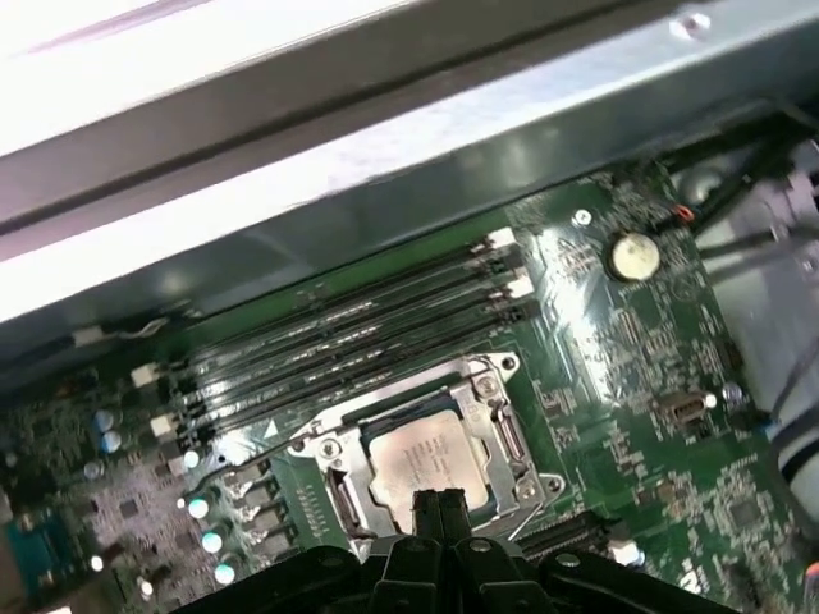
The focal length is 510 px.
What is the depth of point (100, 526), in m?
0.209
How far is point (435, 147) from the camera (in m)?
0.063
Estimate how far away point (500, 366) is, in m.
0.215
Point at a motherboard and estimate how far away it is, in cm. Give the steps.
Location: (535, 357)
Edges: (36, 393), (747, 393)
Size in the image = 747 − 36 = 711 px
Physical size ≈ 30.2 cm
Depth = focal length × physical size ÷ size in the image = 510 × 30.2 ÷ 711 = 21.7 cm
